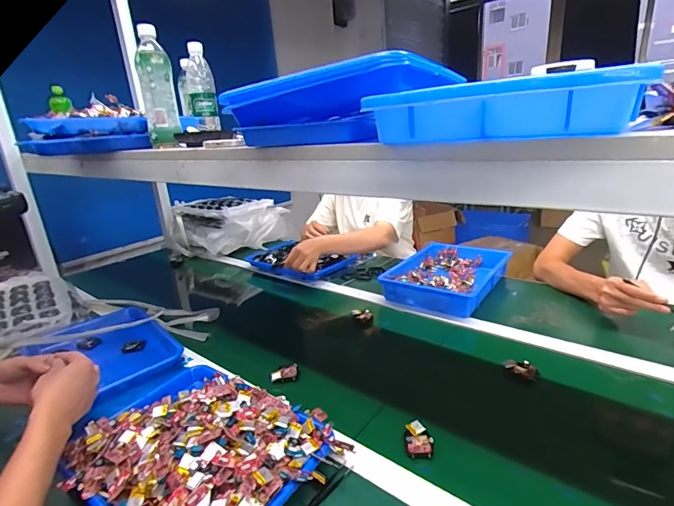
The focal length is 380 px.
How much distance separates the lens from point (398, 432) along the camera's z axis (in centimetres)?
55.5

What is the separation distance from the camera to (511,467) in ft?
1.654

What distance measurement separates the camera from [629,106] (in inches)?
10.29

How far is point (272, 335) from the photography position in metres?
1.635

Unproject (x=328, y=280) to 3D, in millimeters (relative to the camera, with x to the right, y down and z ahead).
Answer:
(-23, 79, 1089)

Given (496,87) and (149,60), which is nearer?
(496,87)

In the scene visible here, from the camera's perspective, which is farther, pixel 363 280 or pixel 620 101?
pixel 363 280

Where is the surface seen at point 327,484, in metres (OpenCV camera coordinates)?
(-0.012, 0.292, 0.483)

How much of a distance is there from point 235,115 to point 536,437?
116.6 cm

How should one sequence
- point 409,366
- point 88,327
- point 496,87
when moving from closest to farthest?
point 496,87 → point 88,327 → point 409,366

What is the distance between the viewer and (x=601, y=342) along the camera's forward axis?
80.5 cm

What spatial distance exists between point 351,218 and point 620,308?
2.848 feet

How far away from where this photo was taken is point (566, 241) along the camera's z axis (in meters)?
1.009

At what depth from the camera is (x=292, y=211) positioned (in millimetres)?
1509

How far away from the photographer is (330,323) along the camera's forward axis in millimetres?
1503

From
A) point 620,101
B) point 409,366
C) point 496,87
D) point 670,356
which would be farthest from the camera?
point 409,366

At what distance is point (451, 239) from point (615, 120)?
2420 mm

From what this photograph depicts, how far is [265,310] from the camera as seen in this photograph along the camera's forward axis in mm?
1534

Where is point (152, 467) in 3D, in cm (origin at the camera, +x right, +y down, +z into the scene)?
(-22.2, 25.7, 46.0)

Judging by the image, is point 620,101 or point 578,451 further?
point 578,451

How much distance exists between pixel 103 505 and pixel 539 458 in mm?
1086

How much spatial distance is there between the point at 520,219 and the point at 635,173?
2.599m

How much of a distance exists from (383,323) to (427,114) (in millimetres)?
1064
